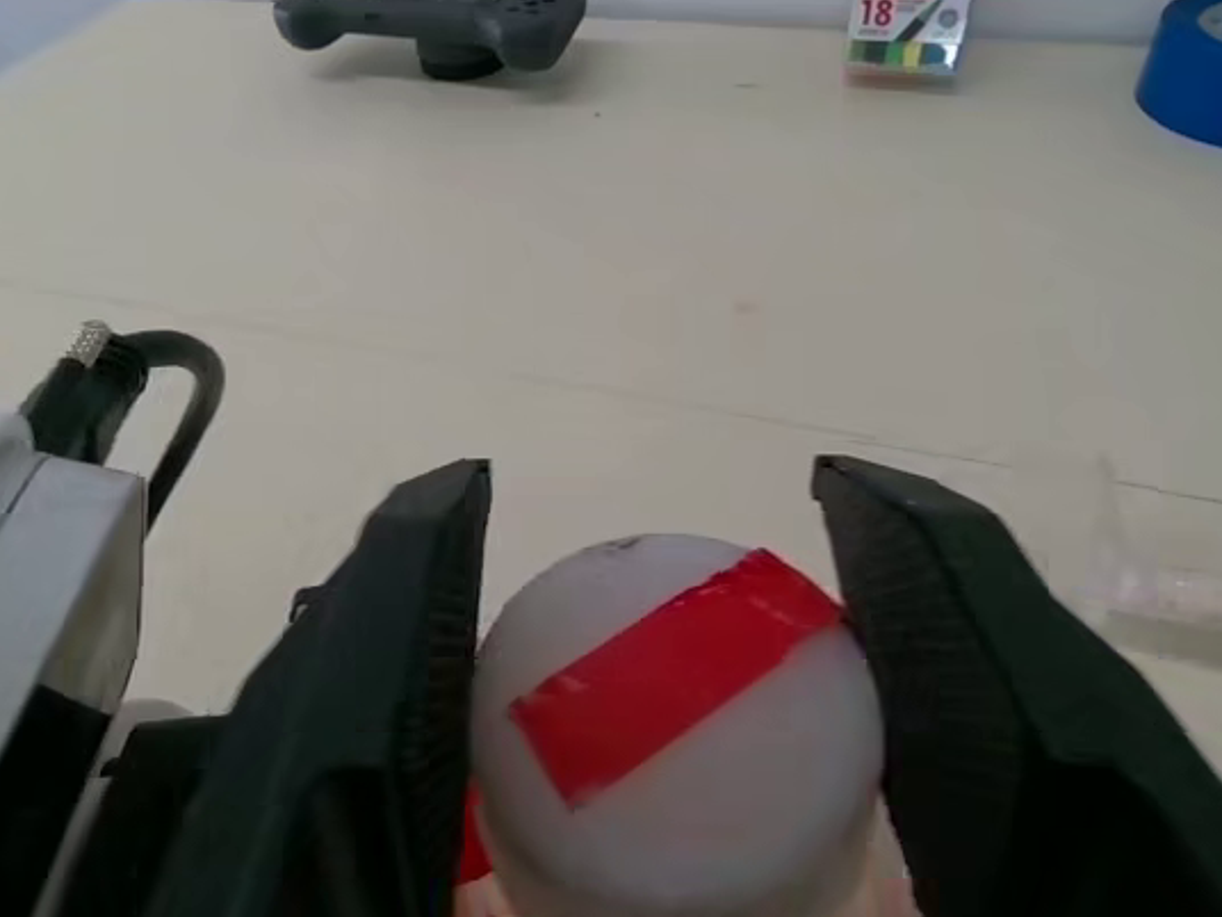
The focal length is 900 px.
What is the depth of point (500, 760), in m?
0.076
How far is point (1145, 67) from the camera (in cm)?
50.2
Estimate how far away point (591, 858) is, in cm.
7.0
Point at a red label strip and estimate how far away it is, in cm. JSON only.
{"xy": [616, 705], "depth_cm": 7.6}
